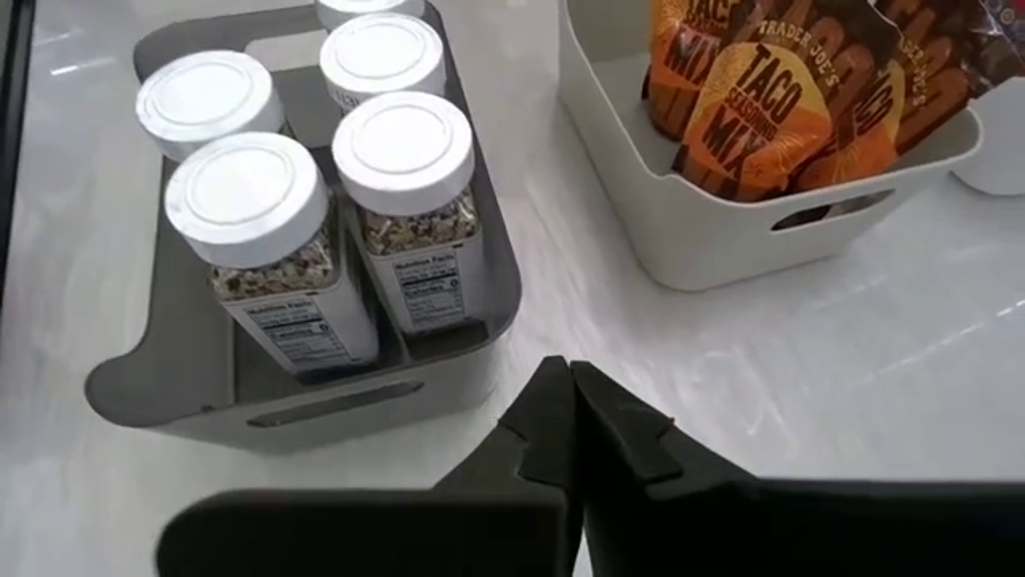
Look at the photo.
Query: If you edit the photo so the orange-brown packet at (x=806, y=48) and the white-lidded spice jar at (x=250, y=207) trade places, would the white-lidded spice jar then be on the right or left of the orange-brown packet at (x=806, y=48)?
A. right B. left
Result: A. right
Query: Which piece, right or left, would the white-lidded spice jar land in if the picture were sliced top to bottom at a point between the white-lidded spice jar and the orange-brown packet at (x=806, y=48)?
A. left B. right
Result: A. left
